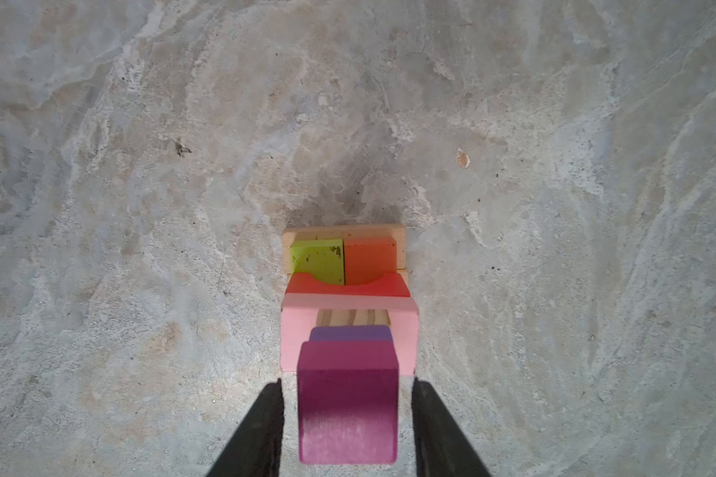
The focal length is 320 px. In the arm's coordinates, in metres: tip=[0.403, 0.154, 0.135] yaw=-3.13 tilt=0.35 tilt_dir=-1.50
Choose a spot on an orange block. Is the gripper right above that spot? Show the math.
Orange block: pixel (371, 255)
Where the gripper would land: (343, 402)
Error right in the picture: about 0.013 m
Error up in the picture: about 0.021 m
Picture right, in the arm's axes = (cos(yaw), sin(yaw)) = (cos(-3.13), sin(-3.13)) = (-1.000, -0.012)
Picture up, in the arm's axes = (-sin(yaw), cos(yaw)) = (0.012, -1.000)
Move = error right * picture right + error up * picture up = 0.013 * (-1.000, -0.012) + 0.021 * (0.012, -1.000) = (-0.013, -0.021) m
Target = tip + move = (0.403, 0.154) + (-0.013, -0.021) = (0.390, 0.133) m
Distance to move = sqrt((-0.013)^2 + (-0.021)^2) = 0.025 m
Lined up (within 0.02 m)? 0.025 >= 0.02, so no
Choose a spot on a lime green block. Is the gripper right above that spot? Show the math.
Lime green block: pixel (317, 257)
Where the gripper would land: (343, 402)
Error right in the picture: about -0.017 m
Error up in the picture: about 0.020 m
Picture right, in the arm's axes = (cos(yaw), sin(yaw)) = (cos(-3.13), sin(-3.13)) = (-1.000, -0.012)
Picture up, in the arm's axes = (-sin(yaw), cos(yaw)) = (0.012, -1.000)
Move = error right * picture right + error up * picture up = -0.017 * (-1.000, -0.012) + 0.020 * (0.012, -1.000) = (0.017, -0.020) m
Target = tip + move = (0.403, 0.154) + (0.017, -0.020) = (0.420, 0.134) m
Distance to move = sqrt(0.017^2 + (-0.020)^2) = 0.026 m
Lined up (within 0.02 m)? 0.026 >= 0.02, so no
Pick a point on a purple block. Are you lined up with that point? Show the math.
Purple block: pixel (345, 371)
Where the gripper would land: (343, 402)
Error right in the picture: about 0.000 m
Error up in the picture: about 0.011 m
Picture right, in the arm's axes = (cos(yaw), sin(yaw)) = (cos(-3.13), sin(-3.13)) = (-1.000, -0.012)
Picture up, in the arm's axes = (-sin(yaw), cos(yaw)) = (0.012, -1.000)
Move = error right * picture right + error up * picture up = 0.000 * (-1.000, -0.012) + 0.011 * (0.012, -1.000) = (0.000, -0.011) m
Target = tip + move = (0.403, 0.154) + (0.000, -0.011) = (0.403, 0.143) m
Distance to move = sqrt(0.000^2 + (-0.011)^2) = 0.011 m
Lined up (within 0.02 m)? 0.011 < 0.02, so yes
